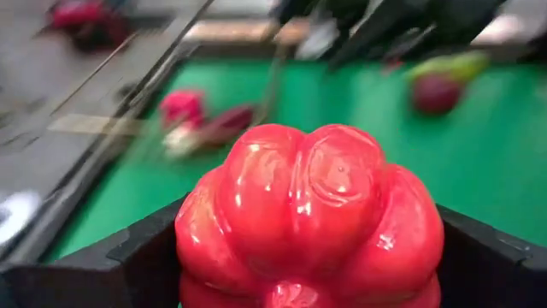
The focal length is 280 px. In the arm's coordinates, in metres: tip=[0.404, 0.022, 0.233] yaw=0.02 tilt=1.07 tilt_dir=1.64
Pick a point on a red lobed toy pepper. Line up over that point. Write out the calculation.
Red lobed toy pepper: pixel (312, 213)
Where the gripper would land: (301, 204)
Offset right in the image ≈ 0.002 m
Offset up in the image ≈ -0.027 m
Image right, in the arm's axes = (cos(yaw), sin(yaw)) = (cos(0.02), sin(0.02)) = (1.000, 0.020)
Image up, in the arm's axes = (-sin(yaw), cos(yaw)) = (-0.020, 1.000)
Move = offset right × image right + offset up × image up = 0.002 × (1.000, 0.020) + (-0.027) × (-0.020, 1.000) = (0.003, -0.027) m
New position = tip + move = (0.404, 0.022) + (0.003, -0.027) = (0.407, -0.005) m
Distance to move = √(0.003² + (-0.027)²) = 0.027 m
Lined up before the move (within 0.02 m)? 0.027 ≥ 0.02, so no
